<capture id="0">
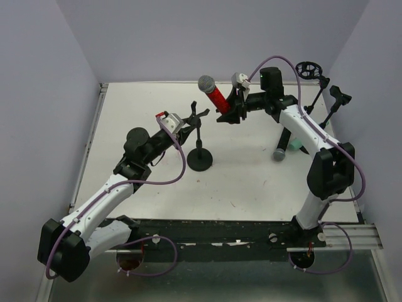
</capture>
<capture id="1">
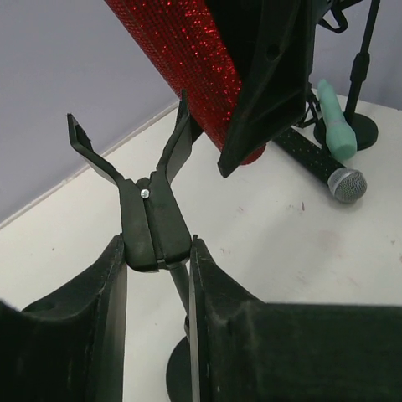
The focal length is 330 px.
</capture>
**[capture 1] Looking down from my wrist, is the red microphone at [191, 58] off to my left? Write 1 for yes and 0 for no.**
0

